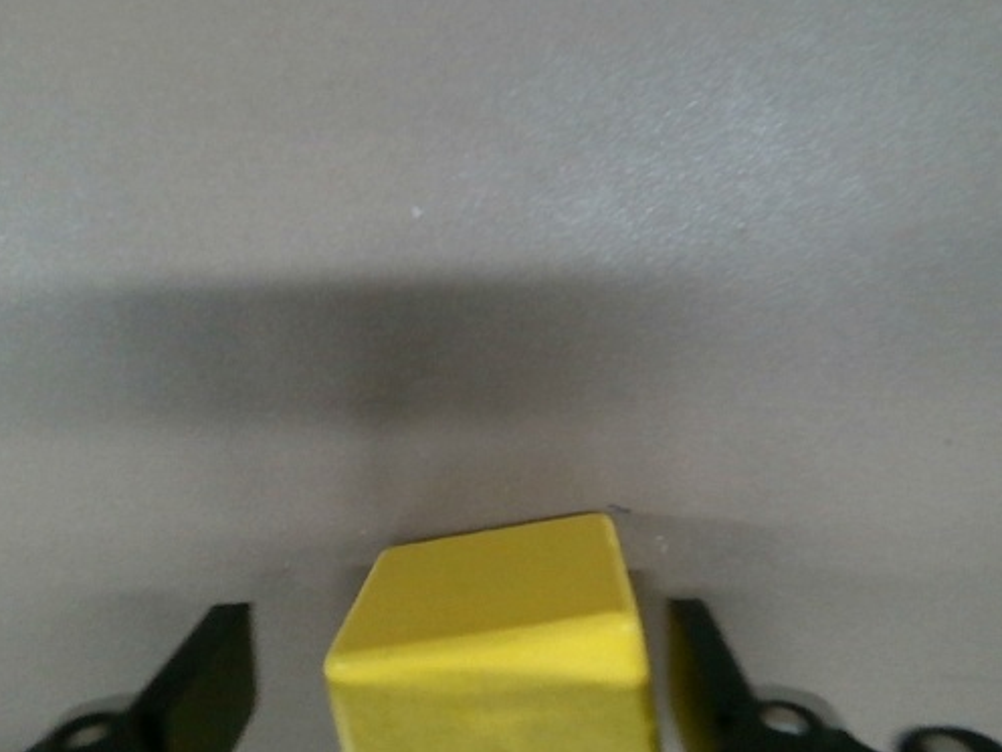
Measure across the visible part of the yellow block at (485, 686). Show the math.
Actual span: about 4.9 cm
Opposite edges: (333, 710), (647, 661)
Apparent span = sqrt((647 - 333)^2 + (710 - 661)^2) = 318 px
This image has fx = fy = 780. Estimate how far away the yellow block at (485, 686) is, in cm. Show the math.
Depth = focal length * actual span / apparent span = 780 * 4.9 / 318 = 12.0 cm
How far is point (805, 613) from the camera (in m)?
0.161
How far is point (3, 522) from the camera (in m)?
0.166
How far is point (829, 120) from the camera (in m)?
0.150
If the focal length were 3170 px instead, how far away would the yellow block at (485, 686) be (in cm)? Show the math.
Depth = focal length * actual span / apparent span = 3170 * 4.9 / 318 = 48.8 cm
